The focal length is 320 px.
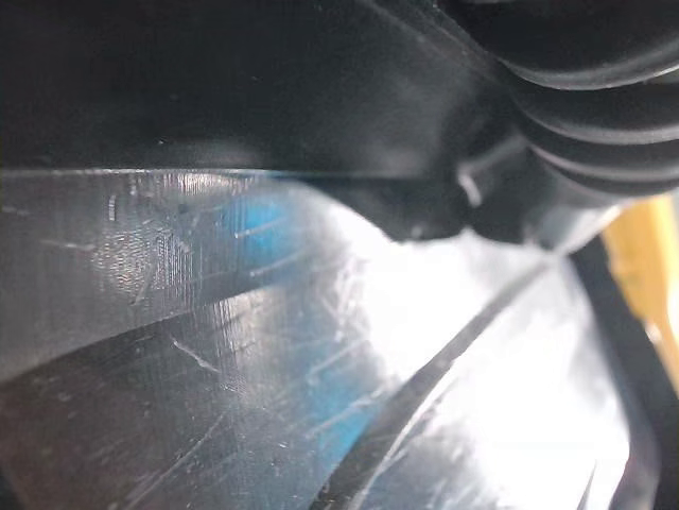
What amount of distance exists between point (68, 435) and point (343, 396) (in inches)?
2.18

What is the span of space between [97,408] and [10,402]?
0.040 feet

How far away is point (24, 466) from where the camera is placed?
0.164 feet

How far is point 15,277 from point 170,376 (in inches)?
1.25

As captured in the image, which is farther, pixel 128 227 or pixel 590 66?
pixel 128 227

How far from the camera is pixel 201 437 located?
66 millimetres

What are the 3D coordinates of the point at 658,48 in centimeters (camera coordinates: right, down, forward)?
(3.8, -2.7, 3.9)

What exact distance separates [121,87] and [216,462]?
7.1 centimetres

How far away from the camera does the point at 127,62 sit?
0.164ft

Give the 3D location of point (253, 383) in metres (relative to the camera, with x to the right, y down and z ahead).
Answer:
(-0.022, 0.027, 0.074)

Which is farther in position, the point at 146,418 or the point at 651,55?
the point at 146,418

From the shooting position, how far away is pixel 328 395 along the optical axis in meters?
0.08

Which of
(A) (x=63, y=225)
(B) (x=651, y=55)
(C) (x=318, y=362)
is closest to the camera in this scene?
(B) (x=651, y=55)

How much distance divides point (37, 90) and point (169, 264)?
0.03 meters

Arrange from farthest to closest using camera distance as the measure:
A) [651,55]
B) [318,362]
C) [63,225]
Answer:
1. [318,362]
2. [63,225]
3. [651,55]

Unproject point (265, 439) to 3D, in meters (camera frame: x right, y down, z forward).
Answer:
(-0.019, 0.039, 0.072)

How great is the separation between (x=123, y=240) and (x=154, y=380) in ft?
0.09

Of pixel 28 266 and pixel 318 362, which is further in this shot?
pixel 318 362

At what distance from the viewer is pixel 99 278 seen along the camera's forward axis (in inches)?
2.41

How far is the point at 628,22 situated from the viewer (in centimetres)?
3.8

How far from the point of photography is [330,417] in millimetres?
81

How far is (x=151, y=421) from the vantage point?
6.2 centimetres

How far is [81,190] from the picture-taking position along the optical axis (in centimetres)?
6.1
